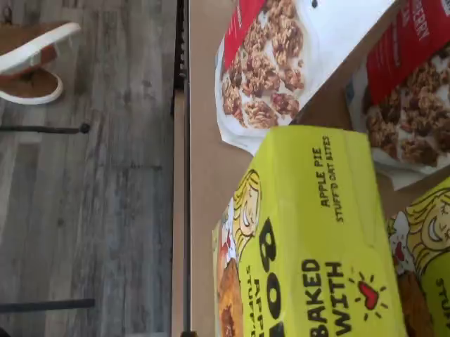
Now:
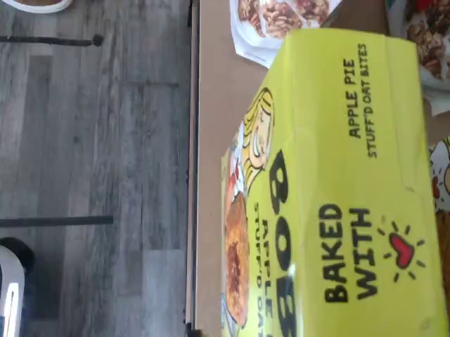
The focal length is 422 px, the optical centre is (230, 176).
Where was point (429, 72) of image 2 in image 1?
[387, 154]
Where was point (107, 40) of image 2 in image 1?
[93, 128]
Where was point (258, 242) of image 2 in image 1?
[251, 300]
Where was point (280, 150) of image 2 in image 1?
[268, 218]
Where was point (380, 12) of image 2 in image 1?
[342, 105]
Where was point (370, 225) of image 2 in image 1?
[342, 275]
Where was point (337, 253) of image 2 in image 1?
[318, 299]
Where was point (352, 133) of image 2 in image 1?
[323, 203]
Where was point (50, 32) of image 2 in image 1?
[39, 121]
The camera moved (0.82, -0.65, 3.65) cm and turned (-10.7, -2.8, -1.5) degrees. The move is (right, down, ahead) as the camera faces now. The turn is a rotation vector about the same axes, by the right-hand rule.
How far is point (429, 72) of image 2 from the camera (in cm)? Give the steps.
Same point in image 1: (387, 154)
Lens distortion: small
Without the rotation = (387, 154) rotated by (10.7, 2.8, 1.5) degrees = (417, 77)
Disparity in x = 417 - 429 = -12 px
Pixels from centre = 417 - 230 = 187 px
Depth = (focal length · move right - pixels from centre · move ahead) / disparity = (422 · 0.82 - 187 · 3.65) / (-12) = (346.04 - 682.55) / (-12) = -336.51 / (-12) = 28.0 cm
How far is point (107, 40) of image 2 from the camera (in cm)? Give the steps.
Same point in image 1: (93, 128)
Lens distortion: small
Without the rotation = (93, 128) rotated by (10.7, 2.8, 1.5) degrees = (113, 43)
Disparity in x = 113 - 107 = 6 px, too small to triangulate
Depth by eye ≈ 110.6 cm
